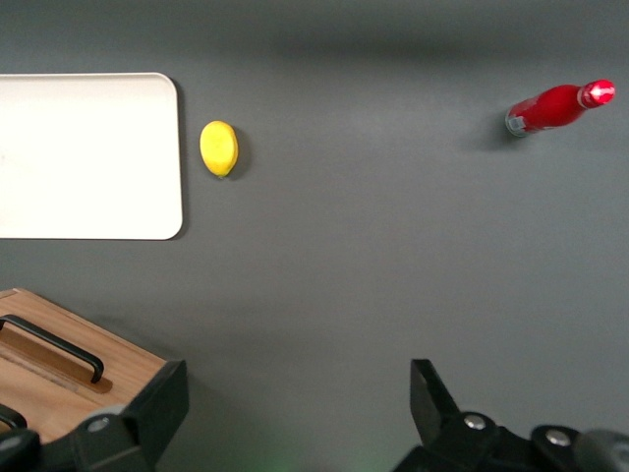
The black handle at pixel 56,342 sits 53.9 centimetres from the camera.
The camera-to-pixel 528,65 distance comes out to 58.6 centimetres.
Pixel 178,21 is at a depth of 59.7 centimetres.
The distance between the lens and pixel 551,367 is 65.1 centimetres.
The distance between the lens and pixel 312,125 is 61.2 centimetres.
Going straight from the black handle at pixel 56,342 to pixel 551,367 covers 79.3 centimetres.
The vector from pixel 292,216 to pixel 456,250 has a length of 27.9 centimetres.
